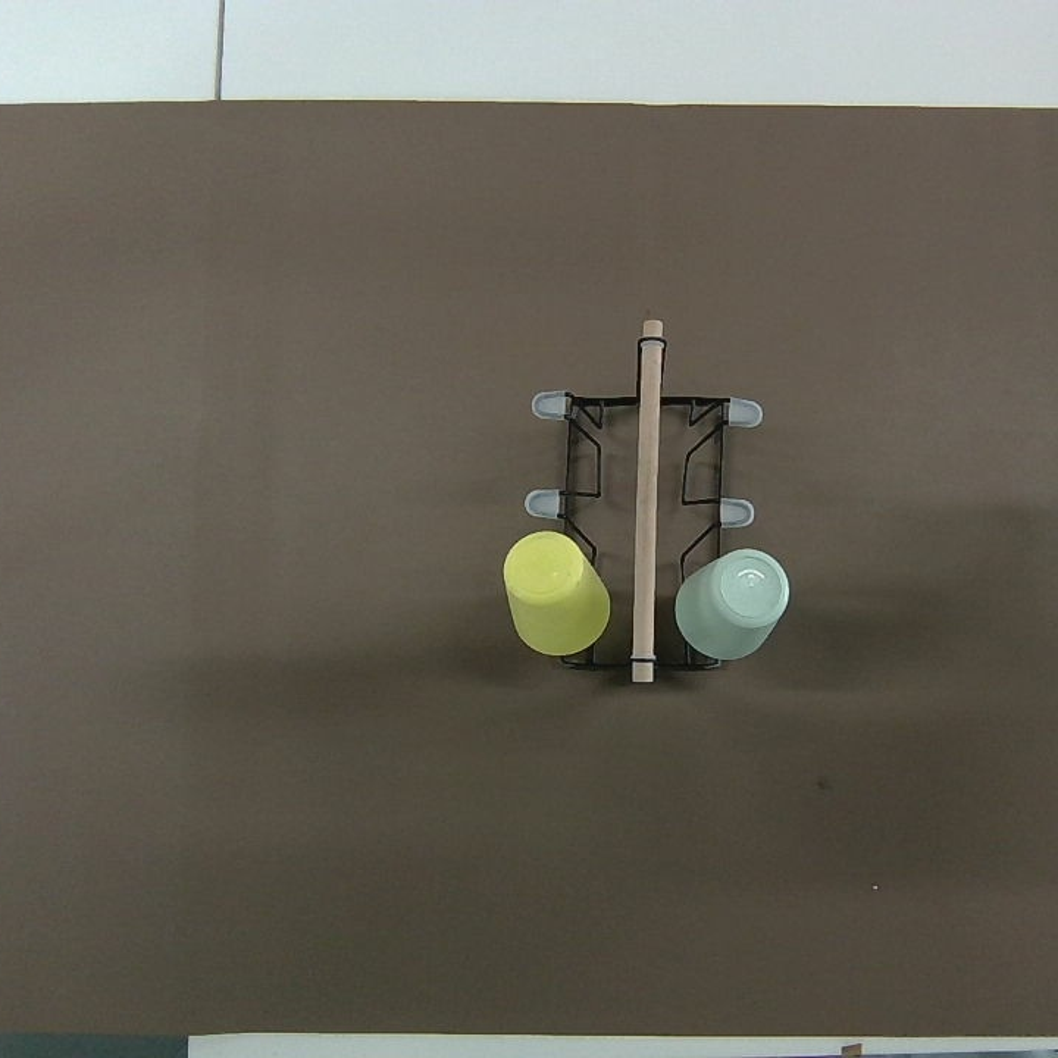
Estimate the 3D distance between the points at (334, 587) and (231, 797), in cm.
19.1
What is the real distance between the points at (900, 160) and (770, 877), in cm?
62.7
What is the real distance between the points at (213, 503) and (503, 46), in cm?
48.2
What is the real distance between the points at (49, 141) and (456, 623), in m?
0.564
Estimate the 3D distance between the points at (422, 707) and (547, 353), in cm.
32.1
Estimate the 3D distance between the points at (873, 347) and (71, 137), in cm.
73.5
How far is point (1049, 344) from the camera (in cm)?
87.8
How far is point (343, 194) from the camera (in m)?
0.893
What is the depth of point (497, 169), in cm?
89.4
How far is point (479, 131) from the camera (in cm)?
89.4
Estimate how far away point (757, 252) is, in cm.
88.7
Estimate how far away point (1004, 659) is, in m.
0.844
